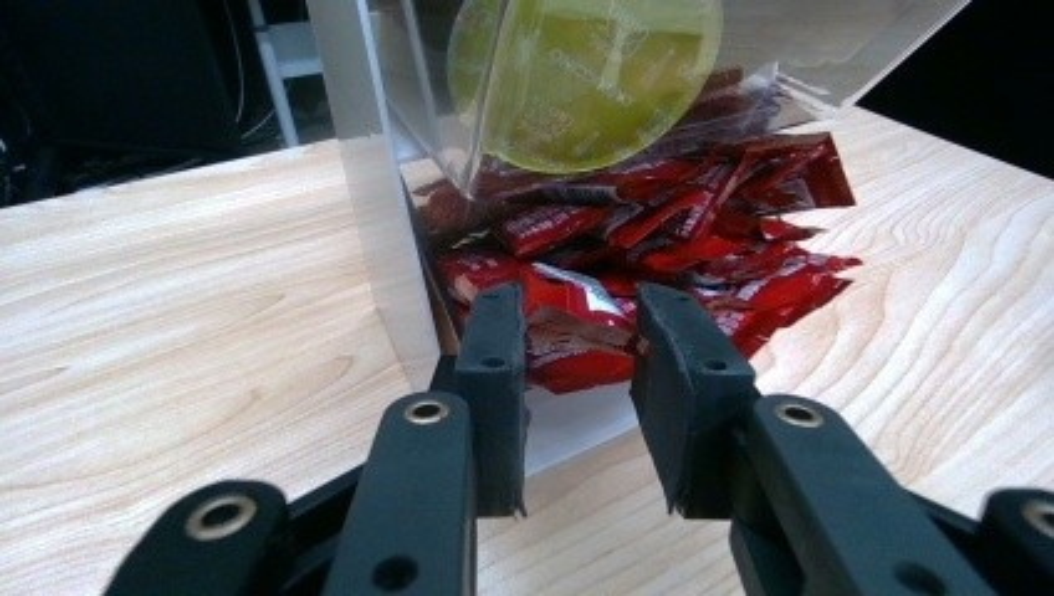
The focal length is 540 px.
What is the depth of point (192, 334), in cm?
26.7
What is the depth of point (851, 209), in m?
0.369
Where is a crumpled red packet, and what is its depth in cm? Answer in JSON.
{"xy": [572, 338], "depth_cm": 11.2}
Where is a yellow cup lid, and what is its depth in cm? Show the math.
Pixel: (585, 75)
Edge pixels: (451, 86), (702, 86)
Apparent span = 702 - 451 = 251 px
Physical span ≈ 5.4 cm
Distance = focal length · physical span / apparent span = 540 · 5.4 / 251 = 11.6 cm
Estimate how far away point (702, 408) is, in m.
0.076
